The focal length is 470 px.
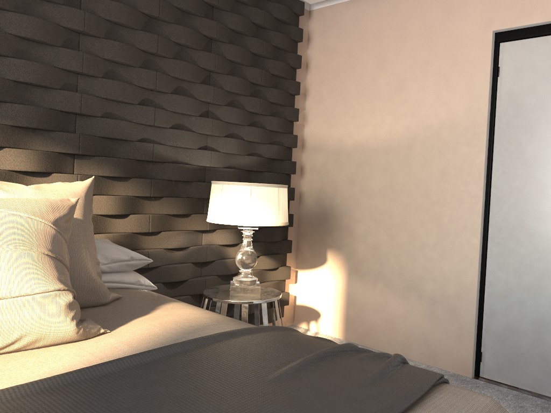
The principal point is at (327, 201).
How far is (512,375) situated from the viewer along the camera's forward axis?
2.77 metres

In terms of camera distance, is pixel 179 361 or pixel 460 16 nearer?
pixel 179 361

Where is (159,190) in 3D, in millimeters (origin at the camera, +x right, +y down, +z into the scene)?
(-953, -66, 2685)

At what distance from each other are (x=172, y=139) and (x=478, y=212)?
186 centimetres

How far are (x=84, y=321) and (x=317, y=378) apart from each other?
72 cm

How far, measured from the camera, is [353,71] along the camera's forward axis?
3.46 metres

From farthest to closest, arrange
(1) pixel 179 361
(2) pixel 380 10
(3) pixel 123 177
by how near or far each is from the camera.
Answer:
(2) pixel 380 10
(3) pixel 123 177
(1) pixel 179 361

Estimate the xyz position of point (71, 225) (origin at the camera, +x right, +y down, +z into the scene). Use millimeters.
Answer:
(-838, 78, 1547)

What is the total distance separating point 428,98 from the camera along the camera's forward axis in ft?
10.1

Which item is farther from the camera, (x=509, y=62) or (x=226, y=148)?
(x=226, y=148)

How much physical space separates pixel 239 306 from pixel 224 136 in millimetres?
1084

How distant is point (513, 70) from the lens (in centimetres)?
280

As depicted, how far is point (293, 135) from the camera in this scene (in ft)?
11.6

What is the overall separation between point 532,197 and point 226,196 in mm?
1726

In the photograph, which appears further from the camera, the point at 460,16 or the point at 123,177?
the point at 460,16

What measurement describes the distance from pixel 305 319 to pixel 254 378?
8.68 ft

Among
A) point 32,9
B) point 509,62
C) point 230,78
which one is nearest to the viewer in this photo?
point 32,9

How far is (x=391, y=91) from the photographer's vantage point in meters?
3.25

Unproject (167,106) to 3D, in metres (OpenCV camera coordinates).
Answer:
(-0.92, -0.54, 2.71)

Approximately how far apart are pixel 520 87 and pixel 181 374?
2469mm

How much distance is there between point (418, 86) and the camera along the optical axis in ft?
10.2

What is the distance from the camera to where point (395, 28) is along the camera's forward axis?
10.6ft

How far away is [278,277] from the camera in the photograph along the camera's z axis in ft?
11.6
